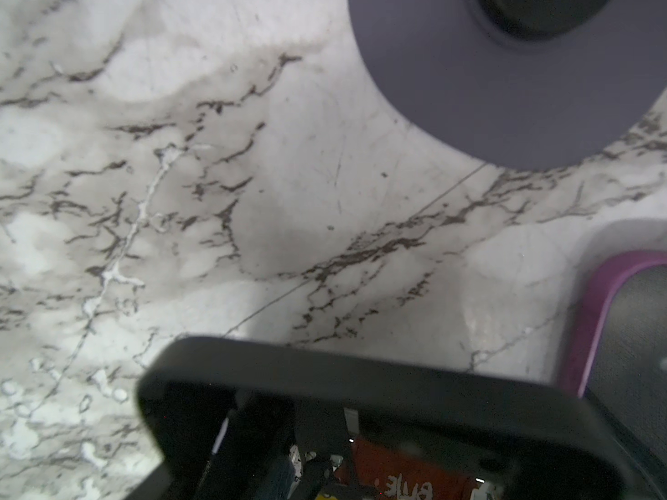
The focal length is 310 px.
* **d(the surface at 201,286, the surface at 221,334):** 0.014 meters
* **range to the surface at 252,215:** 0.083 meters
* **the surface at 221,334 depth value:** 0.093 meters
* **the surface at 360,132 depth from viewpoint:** 0.075 meters
